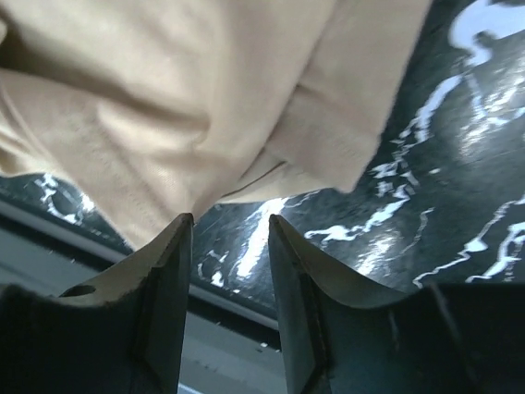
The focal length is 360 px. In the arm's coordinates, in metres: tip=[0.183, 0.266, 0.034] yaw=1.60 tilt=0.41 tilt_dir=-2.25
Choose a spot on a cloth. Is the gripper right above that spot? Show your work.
Cloth: pixel (175, 81)
Where the gripper would land: (238, 204)
Gap right in the image ≈ -0.025 m
Gap up in the image ≈ 0.053 m
Image right, in the arm's axes = (cos(yaw), sin(yaw)) = (cos(1.60), sin(1.60)) = (-0.029, 1.000)
Image up, in the arm's axes = (-sin(yaw), cos(yaw)) = (-1.000, -0.029)
Move = gap right × image right + gap up × image up = -0.025 × (-0.029, 1.000) + 0.053 × (-1.000, -0.029) = (-0.052, -0.027) m
Goal = tip + move = (0.183, 0.266) + (-0.052, -0.027) = (0.131, 0.239) m
Distance to move = √((-0.052)² + (-0.027)²) = 0.059 m
Lined up (within 0.02 m)? 0.059 ≥ 0.02, so no
